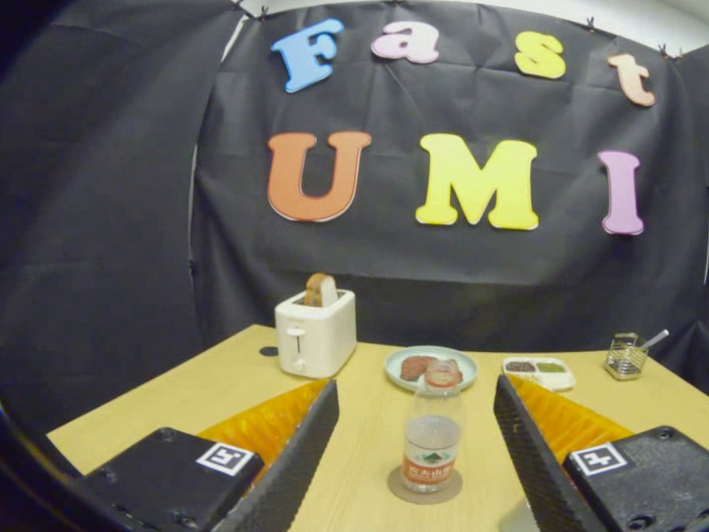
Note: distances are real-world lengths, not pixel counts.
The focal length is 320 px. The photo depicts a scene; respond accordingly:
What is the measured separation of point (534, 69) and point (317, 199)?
676 mm

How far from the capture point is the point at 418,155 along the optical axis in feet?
2.26

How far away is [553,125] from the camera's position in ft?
1.95

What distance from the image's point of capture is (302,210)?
773 mm

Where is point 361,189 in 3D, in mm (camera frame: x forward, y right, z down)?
(731, 12, -205)

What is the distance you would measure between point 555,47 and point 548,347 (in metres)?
0.95

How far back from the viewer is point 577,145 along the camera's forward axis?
0.58m

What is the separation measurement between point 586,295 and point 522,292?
6.93 inches

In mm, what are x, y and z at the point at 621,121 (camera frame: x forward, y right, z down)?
(529, 666, -442)

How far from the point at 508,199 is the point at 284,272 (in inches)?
23.25

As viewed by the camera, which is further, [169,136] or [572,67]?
[169,136]

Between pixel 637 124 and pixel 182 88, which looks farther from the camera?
pixel 182 88

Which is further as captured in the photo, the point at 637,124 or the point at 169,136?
the point at 169,136

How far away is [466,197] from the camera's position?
68.0 centimetres

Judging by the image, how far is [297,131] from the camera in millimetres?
727

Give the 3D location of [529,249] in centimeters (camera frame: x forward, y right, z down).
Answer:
(67.0, 40.7, -4.4)

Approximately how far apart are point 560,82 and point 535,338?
779 millimetres

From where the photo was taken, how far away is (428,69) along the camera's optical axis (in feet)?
2.07

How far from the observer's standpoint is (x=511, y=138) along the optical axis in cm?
63.1

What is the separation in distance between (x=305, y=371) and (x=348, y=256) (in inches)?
13.30

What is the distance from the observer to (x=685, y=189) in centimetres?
48.8
